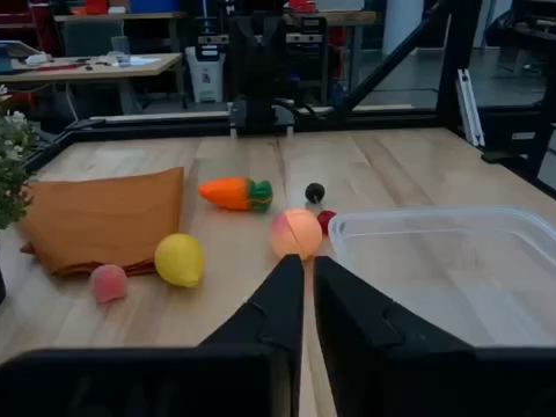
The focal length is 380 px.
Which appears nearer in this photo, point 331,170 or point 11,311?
point 11,311

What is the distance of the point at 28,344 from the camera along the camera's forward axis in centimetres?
28.4

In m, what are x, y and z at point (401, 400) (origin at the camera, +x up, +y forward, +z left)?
(-0.026, 0.050, -0.017)

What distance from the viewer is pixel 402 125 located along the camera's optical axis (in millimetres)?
746

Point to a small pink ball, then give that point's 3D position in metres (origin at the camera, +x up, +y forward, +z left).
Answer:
[109, 282], at (-0.064, 0.321, 0.146)

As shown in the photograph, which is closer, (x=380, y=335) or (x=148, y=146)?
(x=380, y=335)

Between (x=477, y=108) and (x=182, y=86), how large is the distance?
14.241ft

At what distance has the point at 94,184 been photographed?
20.43 inches

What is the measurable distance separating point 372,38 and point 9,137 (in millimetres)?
4153

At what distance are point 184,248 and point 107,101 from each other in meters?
2.53

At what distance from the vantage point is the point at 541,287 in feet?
1.08

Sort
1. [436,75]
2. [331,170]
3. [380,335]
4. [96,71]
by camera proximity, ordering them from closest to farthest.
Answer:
1. [380,335]
2. [331,170]
3. [436,75]
4. [96,71]

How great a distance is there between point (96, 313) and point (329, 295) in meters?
0.29

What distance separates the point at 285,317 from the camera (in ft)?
0.23

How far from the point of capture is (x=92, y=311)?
1.033 ft

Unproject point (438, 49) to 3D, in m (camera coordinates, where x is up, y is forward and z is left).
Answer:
(0.306, 0.723, -0.309)

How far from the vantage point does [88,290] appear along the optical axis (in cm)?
33.7

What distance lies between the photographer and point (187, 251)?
0.33 meters
